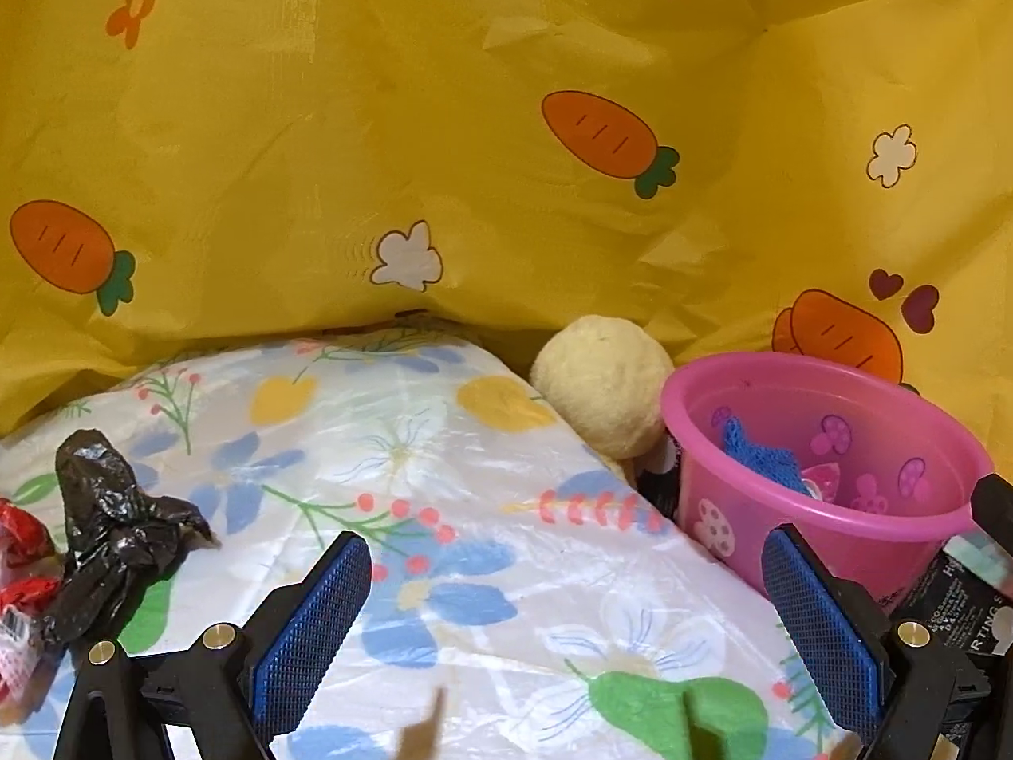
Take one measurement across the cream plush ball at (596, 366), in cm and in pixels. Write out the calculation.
Actual span: about 13.6 cm
Edges: (561, 331), (662, 432)
Span in pixels = sqrt((662 - 561)^2 + (432 - 331)^2) = 143 px
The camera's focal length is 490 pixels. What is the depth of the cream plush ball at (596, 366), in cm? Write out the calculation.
Distance from the camera = focal length * actual span / span in pixels = 490 * 13.6 / 143 = 46.6 cm
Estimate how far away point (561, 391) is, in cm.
43.6
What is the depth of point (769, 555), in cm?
10.6
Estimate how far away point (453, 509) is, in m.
0.281
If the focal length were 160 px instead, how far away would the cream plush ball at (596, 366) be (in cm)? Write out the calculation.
Distance from the camera = focal length * actual span / span in pixels = 160 * 13.6 / 143 = 15.2 cm
